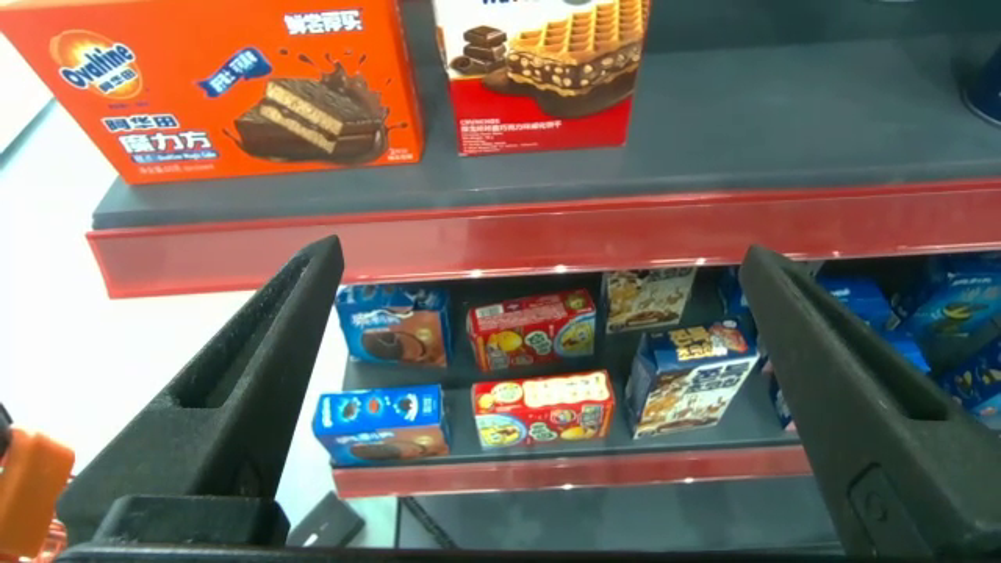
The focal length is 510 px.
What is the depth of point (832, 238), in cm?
28.0
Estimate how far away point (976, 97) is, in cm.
29.8
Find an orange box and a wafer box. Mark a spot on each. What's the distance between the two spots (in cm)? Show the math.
Orange box: at (235, 86), depth ≈ 23.3 cm
Wafer box: at (538, 71), depth ≈ 23.9 cm
Difference across the image ≈ 14.0 cm
Depth difference = 23.9 − 23.3 = 0.6 cm
Total distance = √(difference across the image² + depth difference²) = √(14.0² + 0.6²) = 14.0 cm
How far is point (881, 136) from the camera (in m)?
0.287
